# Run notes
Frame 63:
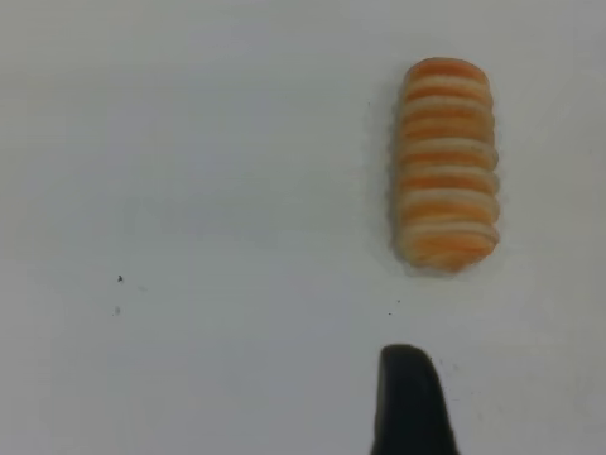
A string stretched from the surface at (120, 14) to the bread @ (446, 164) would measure 252 mm.
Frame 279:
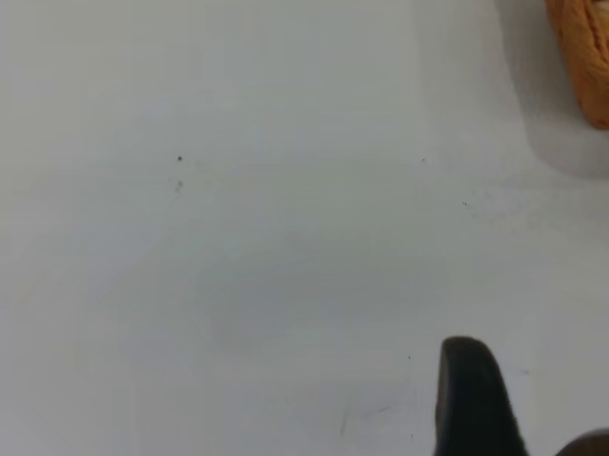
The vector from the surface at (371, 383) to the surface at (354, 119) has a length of 186 mm.
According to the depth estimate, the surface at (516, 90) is 516 mm from the camera.
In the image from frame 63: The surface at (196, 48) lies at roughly 537 mm from the camera.
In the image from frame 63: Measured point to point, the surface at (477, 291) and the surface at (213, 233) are 167 mm apart.
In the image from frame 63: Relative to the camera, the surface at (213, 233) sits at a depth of 481 mm.
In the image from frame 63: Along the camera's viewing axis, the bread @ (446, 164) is 475 mm out.
